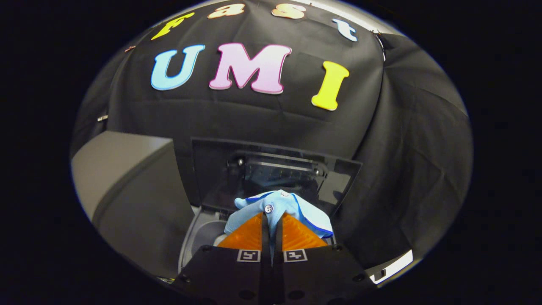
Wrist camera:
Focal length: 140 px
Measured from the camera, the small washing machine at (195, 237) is 22.9cm away.
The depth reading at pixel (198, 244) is 22.6cm.
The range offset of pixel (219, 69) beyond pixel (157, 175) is 30.4cm.
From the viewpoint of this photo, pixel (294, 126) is 67.3cm away.
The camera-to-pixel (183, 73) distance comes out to 45.0cm.
